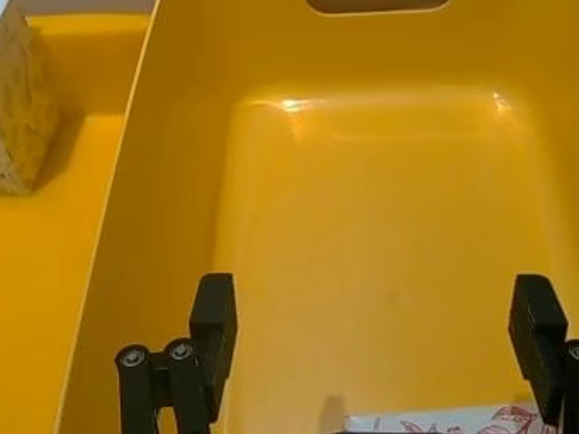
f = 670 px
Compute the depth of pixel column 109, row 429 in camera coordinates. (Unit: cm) 21.3
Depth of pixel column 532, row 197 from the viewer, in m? 0.355
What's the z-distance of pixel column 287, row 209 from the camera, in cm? 36.9
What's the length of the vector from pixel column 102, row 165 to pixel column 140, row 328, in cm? 16.4
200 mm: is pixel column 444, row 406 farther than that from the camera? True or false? true
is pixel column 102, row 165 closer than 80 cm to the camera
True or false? true
